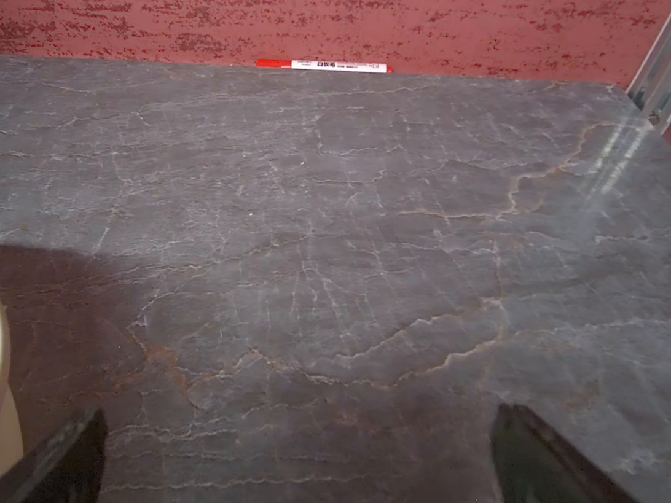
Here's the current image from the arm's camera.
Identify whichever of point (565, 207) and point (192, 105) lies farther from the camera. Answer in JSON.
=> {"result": "point (192, 105)"}
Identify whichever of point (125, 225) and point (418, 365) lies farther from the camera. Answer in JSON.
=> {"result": "point (125, 225)"}
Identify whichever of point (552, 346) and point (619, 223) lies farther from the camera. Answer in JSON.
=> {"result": "point (619, 223)"}
